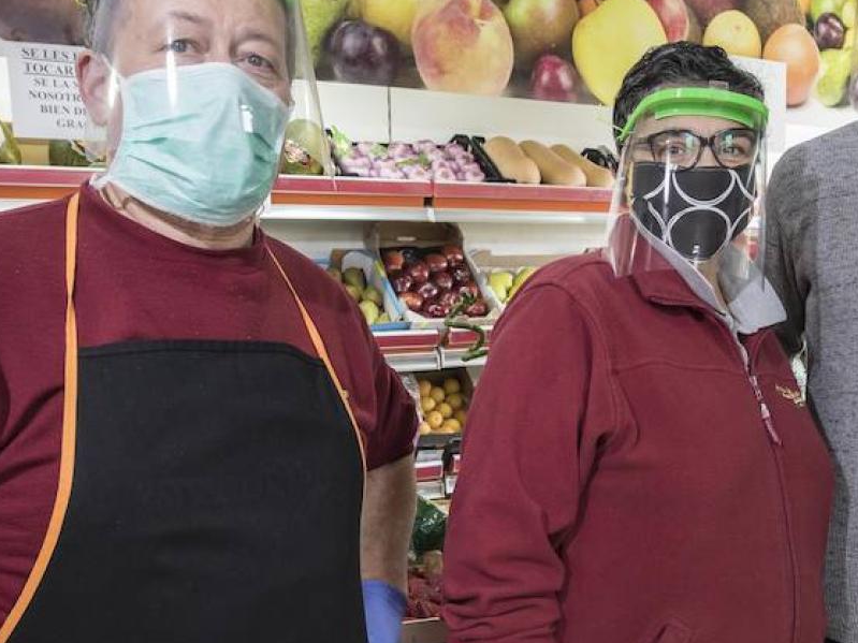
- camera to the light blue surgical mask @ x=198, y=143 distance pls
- About 92.3 cm.
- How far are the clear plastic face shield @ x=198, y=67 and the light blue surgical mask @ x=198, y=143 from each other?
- About 6.5 cm, straight-line.
